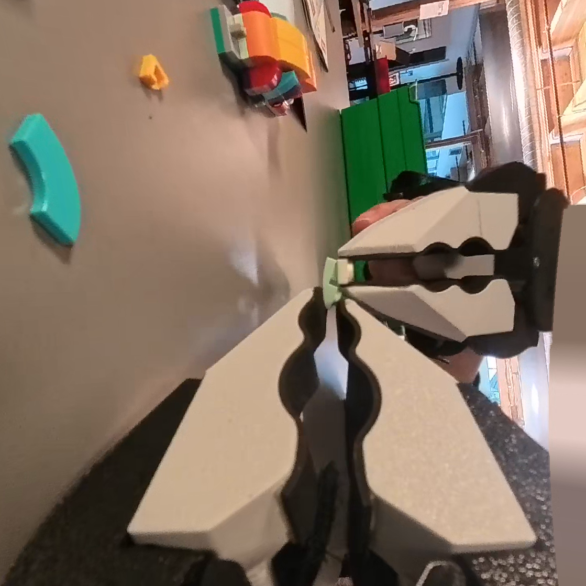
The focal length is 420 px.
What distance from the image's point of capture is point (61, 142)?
9.1cm

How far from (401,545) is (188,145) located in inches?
5.07

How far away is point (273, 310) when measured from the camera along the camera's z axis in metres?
0.202

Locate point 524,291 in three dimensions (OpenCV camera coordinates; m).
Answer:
(0.116, 0.000, 0.201)

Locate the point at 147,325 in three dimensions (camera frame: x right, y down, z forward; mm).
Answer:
(-35, 9, 107)

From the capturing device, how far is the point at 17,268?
76mm

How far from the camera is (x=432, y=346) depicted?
0.681 ft

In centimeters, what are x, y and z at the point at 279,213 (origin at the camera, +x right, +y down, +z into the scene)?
(-0.5, -4.1, 23.7)

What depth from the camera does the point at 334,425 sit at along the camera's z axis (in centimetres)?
30.0

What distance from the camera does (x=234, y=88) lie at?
196 mm

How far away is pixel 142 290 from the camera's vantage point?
0.107m

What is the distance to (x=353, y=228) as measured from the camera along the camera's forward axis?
0.737 ft

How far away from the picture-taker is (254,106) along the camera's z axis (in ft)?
0.713

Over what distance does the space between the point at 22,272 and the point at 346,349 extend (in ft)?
0.268

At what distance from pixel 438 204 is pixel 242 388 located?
114mm
